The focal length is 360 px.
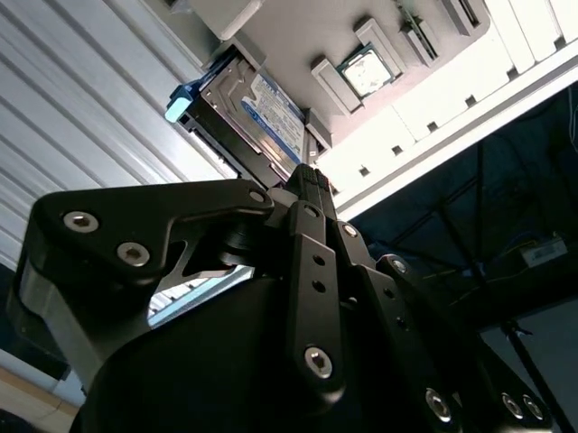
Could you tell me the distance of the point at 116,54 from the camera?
0.33m

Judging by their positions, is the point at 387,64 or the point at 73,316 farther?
the point at 387,64

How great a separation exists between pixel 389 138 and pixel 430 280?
4.292ft

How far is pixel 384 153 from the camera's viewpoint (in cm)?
37.2

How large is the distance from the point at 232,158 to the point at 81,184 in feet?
0.93

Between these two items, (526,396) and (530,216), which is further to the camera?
(530,216)

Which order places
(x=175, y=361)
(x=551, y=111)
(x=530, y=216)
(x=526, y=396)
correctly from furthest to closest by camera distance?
(x=530, y=216) → (x=551, y=111) → (x=526, y=396) → (x=175, y=361)

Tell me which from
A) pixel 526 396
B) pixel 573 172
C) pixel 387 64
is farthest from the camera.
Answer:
pixel 573 172

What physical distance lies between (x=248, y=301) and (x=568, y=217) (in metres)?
1.66

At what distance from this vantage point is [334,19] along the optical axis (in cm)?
29.9

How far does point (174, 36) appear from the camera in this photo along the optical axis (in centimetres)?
31.9

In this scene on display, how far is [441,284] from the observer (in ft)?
5.01

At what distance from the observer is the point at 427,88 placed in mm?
334

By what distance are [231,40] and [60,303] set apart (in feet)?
0.84

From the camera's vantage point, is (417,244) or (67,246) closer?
(67,246)

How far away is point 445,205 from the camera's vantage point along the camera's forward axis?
4.329 ft

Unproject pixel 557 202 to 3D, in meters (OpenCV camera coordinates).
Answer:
(1.000, -0.045, 1.309)

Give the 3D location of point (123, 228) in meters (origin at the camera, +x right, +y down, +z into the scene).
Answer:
(-0.035, 0.003, 0.077)

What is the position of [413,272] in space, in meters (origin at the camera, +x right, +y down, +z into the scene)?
(0.043, 0.020, 0.122)

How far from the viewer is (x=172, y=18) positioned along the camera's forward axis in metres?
0.31

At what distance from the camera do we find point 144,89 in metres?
0.35

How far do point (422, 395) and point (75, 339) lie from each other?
0.07m

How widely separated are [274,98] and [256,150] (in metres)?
0.10
